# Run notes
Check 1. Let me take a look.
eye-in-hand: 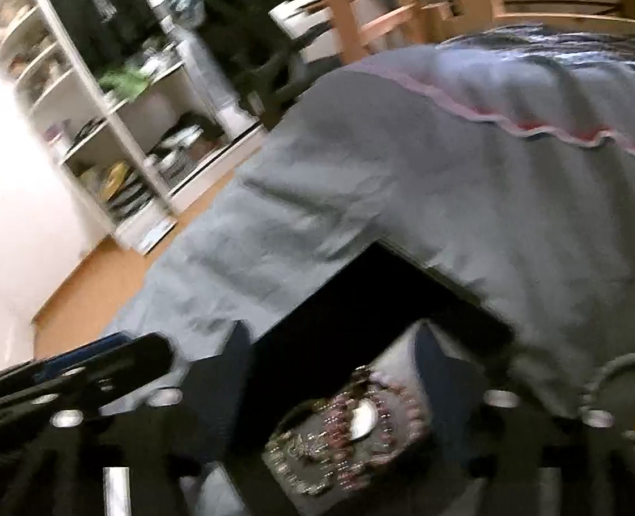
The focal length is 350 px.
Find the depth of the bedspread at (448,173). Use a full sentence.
Looking through the camera, the bedspread at (448,173) is about 0.31 meters away.
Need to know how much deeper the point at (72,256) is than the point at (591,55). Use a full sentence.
Subtracting the depth of the point at (591,55) from that of the point at (72,256) gives 1.71 meters.
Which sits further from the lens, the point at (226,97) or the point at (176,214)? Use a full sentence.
Comparing the point at (176,214) with the point at (226,97), the object at greater depth is the point at (176,214).
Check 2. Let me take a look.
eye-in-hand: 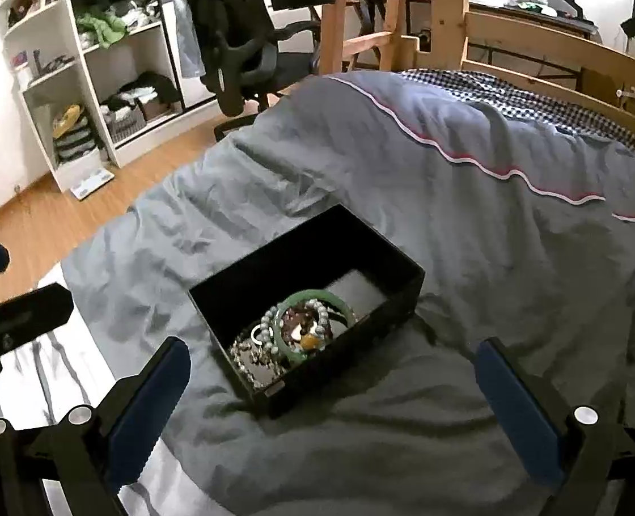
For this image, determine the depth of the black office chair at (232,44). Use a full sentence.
The distance between the lens and the black office chair at (232,44) is 1.30 meters.
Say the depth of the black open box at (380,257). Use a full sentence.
The z-distance from the camera to the black open box at (380,257) is 0.33 meters.
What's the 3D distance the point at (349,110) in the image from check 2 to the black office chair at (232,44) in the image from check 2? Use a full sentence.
The distance of the point at (349,110) in the image from check 2 from the black office chair at (232,44) in the image from check 2 is about 1.19 meters.
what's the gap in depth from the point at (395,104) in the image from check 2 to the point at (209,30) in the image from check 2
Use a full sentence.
How much farther the point at (209,30) in the image from check 2 is than the point at (395,104) in the image from check 2 from the camera: 0.72 meters.
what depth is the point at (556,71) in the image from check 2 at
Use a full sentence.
The camera is separated from the point at (556,71) in the image from check 2 by 1.39 meters.
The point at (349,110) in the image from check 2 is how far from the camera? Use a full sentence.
The camera sees the point at (349,110) in the image from check 2 at a depth of 0.45 meters.
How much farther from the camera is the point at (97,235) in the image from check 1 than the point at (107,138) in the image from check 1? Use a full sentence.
Along the optical axis, the point at (97,235) in the image from check 1 is offset behind the point at (107,138) in the image from check 1 by 0.31 meters.
